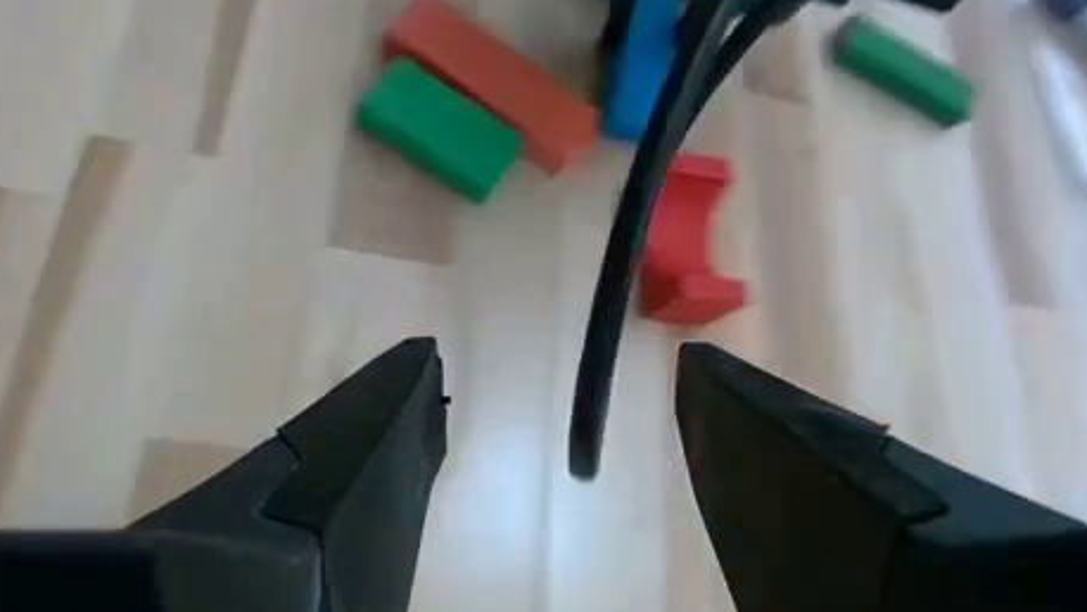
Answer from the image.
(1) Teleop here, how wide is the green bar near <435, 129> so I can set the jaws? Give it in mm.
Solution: roughly 34 mm
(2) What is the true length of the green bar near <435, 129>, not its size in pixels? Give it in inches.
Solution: roughly 2.4 in
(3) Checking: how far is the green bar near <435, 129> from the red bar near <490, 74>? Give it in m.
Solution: roughly 0.035 m
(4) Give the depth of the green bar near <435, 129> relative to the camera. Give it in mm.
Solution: roughly 292 mm
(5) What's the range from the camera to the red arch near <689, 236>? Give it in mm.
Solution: roughly 305 mm
